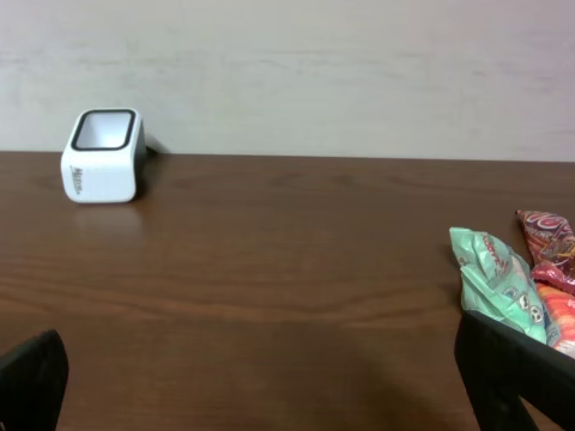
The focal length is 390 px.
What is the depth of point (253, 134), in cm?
58.5
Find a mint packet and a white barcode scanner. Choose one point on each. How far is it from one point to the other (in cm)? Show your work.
Mint packet: at (498, 286), depth: about 29.3 cm
White barcode scanner: at (104, 153), depth: about 45.4 cm
Offset in the image plane: about 38.1 cm
Depth offset = 45.4 - 29.3 = 16.1 cm
Total distance = sqrt(offset in the image plane^2 + depth offset^2) = sqrt(38.1^2 + 16.1^2) = 41.4 cm
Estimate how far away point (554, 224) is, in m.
0.39
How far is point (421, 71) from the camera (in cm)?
52.4
